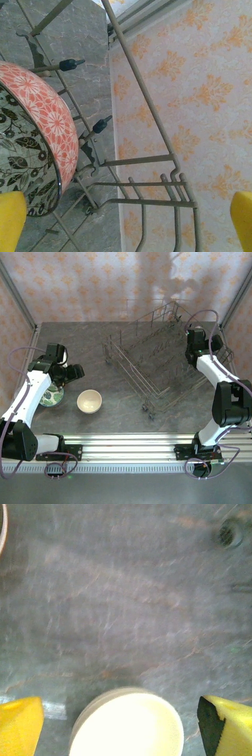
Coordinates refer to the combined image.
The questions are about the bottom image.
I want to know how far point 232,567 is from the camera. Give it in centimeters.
28.5

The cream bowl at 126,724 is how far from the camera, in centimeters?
25.1

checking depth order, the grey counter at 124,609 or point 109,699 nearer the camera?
point 109,699

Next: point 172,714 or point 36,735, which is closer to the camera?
point 36,735

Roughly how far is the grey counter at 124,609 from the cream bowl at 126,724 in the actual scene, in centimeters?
14.0

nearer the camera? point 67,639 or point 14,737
point 14,737

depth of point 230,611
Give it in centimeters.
29.2

